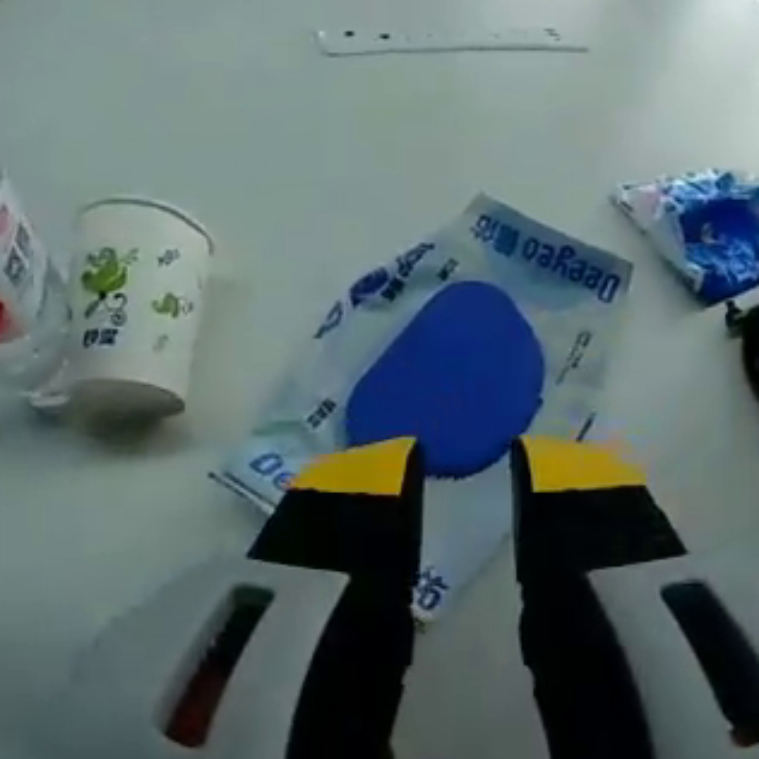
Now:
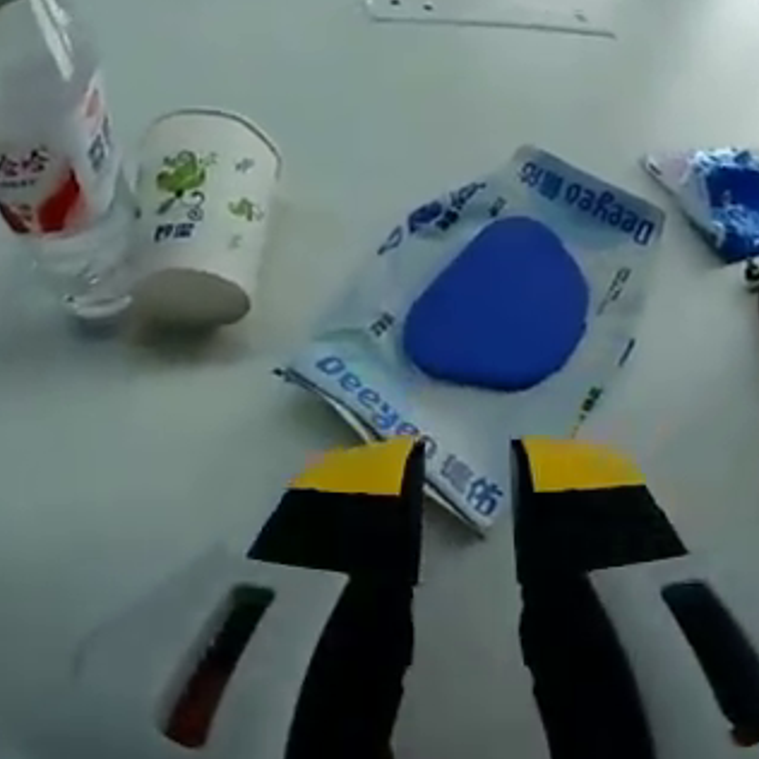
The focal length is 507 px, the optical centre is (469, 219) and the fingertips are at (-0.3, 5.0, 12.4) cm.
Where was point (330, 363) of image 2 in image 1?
[266, 462]
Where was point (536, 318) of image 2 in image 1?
[489, 392]
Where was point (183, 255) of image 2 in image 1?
[109, 363]
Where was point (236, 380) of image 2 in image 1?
[178, 475]
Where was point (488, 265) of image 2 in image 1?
[437, 337]
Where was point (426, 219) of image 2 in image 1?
[371, 290]
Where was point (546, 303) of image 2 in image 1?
[499, 375]
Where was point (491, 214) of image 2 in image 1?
[441, 279]
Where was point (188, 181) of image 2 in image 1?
[110, 282]
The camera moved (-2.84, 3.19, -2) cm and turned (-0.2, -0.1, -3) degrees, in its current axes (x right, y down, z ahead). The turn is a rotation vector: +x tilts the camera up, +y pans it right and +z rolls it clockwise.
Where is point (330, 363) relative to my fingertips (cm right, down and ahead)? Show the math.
Match in image 1: (266, 462)
Lens distortion: too large to triangulate
Depth by eye ≈ 18.7 cm
Right of the camera ≈ -5.4 cm
Down from the camera ≈ 5.6 cm
From the fingertips = (right, down, depth) - fingertips = (-5.4, 5.6, 18.7) - (-0.3, 5.0, 12.4) = (-5.1, 0.6, 6.3) cm
If I closed now, would that point be between the fingertips? no
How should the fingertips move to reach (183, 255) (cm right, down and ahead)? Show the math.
Match in image 1: (109, 363)
Lens distortion: too large to triangulate
Depth by eye ≈ 16.6 cm
Right of the camera ≈ -10.6 cm
Down from the camera ≈ 1.4 cm
From the fingertips = (right, down, depth) - fingertips = (-10.6, 1.4, 16.6) - (-0.3, 5.0, 12.4) = (-10.3, -3.6, 4.2) cm
If I closed now, would that point be between the fingertips? no
